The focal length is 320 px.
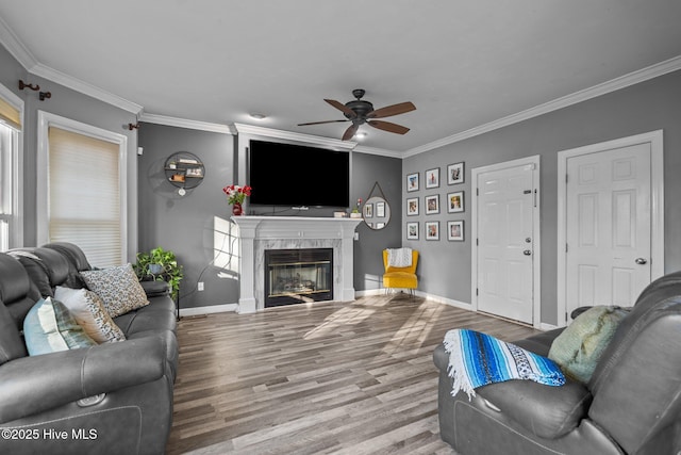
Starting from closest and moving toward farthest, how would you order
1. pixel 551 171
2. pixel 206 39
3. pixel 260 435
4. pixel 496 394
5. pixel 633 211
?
pixel 496 394, pixel 260 435, pixel 206 39, pixel 633 211, pixel 551 171

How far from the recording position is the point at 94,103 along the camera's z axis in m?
3.44

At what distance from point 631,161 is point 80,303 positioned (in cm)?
462

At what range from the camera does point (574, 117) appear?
3.59 meters

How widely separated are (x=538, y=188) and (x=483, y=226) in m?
0.93

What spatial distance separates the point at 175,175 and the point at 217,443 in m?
3.51

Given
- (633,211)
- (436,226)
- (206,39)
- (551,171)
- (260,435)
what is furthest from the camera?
(436,226)

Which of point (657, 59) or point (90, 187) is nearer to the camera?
point (657, 59)

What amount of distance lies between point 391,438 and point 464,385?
0.74 m

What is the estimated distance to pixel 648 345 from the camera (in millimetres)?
963

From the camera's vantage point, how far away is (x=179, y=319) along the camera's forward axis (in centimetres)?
422

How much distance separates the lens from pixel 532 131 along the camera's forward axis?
4.01 meters

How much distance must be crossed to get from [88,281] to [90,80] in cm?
206

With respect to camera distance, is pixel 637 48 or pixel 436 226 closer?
pixel 637 48

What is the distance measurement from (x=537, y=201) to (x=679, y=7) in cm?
214

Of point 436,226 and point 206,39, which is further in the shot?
point 436,226

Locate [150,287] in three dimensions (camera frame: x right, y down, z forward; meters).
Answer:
(-1.86, 0.58, 3.17)

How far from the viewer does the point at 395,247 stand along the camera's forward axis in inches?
241

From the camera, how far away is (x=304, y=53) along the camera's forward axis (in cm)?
271

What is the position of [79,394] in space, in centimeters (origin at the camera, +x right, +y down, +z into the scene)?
(-102, 65, 126)

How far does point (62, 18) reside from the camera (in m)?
2.29

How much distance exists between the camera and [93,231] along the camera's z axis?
3.44 meters

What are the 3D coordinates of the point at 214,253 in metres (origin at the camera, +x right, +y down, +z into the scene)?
(-1.79, 0.36, 4.58)
